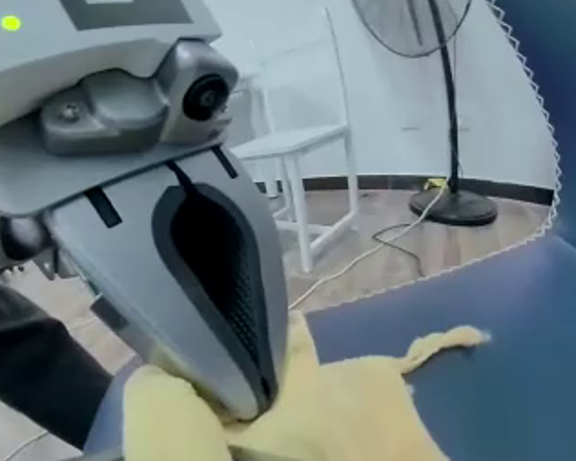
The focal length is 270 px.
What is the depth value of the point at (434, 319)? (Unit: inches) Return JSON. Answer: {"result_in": 6.7}
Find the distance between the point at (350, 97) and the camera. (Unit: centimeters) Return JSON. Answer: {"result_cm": 151.5}
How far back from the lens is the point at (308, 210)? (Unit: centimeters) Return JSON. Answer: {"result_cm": 153.1}
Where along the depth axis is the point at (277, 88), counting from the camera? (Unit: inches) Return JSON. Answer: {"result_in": 63.7}
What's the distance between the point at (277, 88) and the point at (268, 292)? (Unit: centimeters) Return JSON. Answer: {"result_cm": 171.7}
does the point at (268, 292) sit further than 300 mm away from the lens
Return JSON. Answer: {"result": false}
